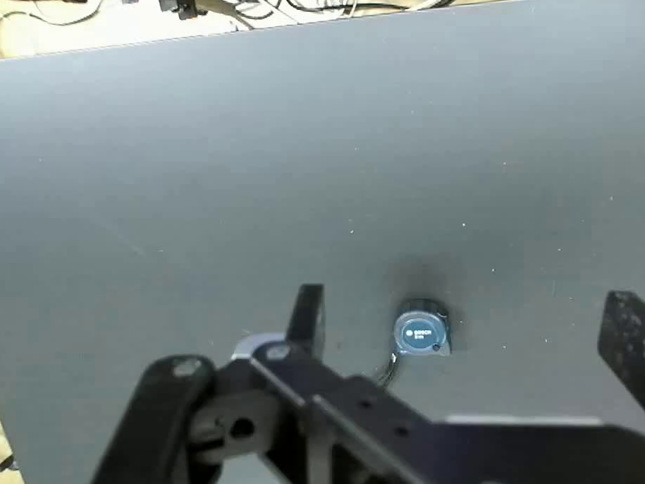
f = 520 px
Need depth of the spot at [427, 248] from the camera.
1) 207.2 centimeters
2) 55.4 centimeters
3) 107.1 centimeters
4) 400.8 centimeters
2
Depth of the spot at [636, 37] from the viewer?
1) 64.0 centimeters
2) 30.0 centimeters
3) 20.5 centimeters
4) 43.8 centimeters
4
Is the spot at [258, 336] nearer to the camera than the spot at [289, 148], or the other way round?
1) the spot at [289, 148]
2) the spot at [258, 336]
1
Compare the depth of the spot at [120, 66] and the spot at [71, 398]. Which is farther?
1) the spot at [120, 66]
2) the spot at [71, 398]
2
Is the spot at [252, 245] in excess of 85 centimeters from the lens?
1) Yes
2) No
2
